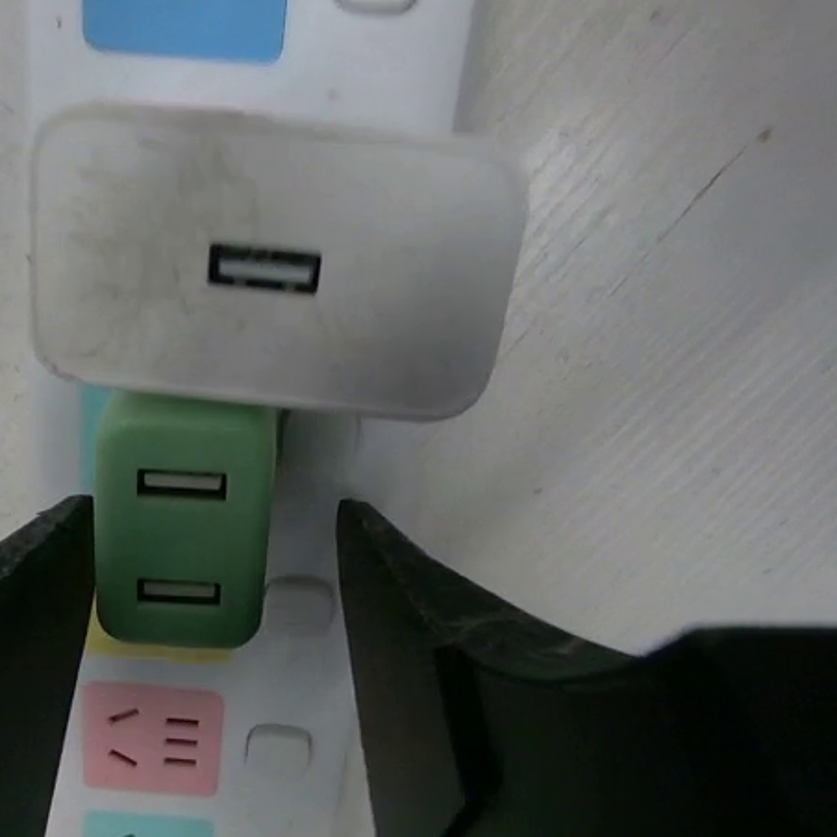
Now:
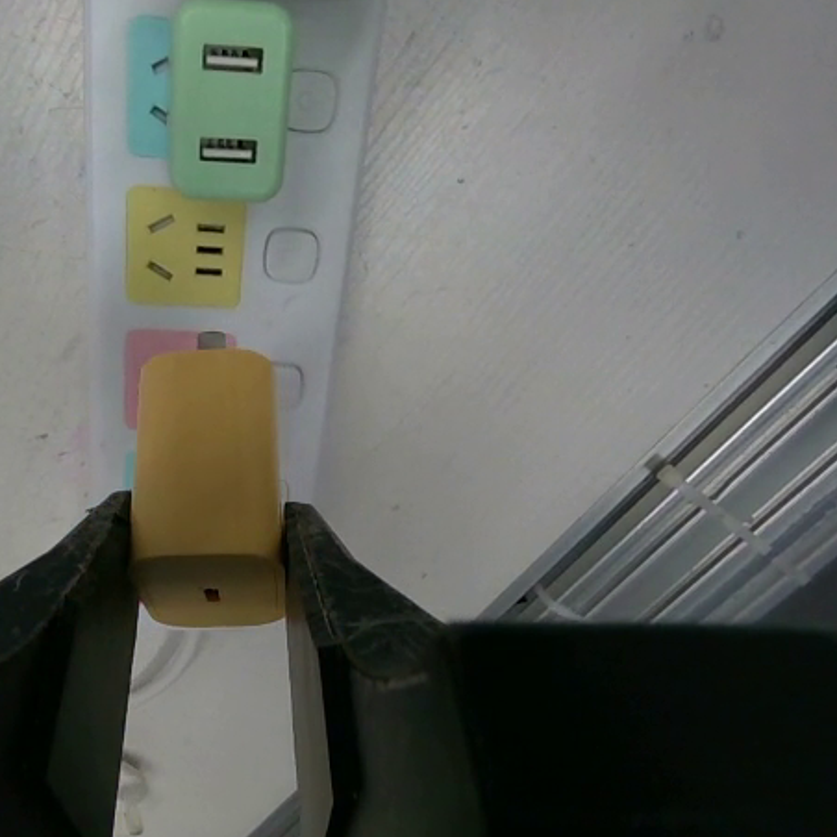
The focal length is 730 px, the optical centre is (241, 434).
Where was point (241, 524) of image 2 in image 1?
moved
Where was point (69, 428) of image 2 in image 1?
hidden
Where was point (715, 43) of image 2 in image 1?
out of view
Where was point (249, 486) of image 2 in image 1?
moved
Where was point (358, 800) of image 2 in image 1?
on the gripper
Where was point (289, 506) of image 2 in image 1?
on the gripper
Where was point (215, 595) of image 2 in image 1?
moved
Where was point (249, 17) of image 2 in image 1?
[212, 440]
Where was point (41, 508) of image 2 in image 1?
hidden
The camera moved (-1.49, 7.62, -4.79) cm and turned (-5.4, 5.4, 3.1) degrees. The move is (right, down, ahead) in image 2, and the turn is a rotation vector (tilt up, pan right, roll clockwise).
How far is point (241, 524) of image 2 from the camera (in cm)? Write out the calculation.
Same point in image 1: it moved, so can't triangulate
Depth ≈ 12.3 cm
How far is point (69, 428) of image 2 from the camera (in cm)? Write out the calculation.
Same point in image 1: hidden, so can't triangulate
Depth ≈ 26.8 cm
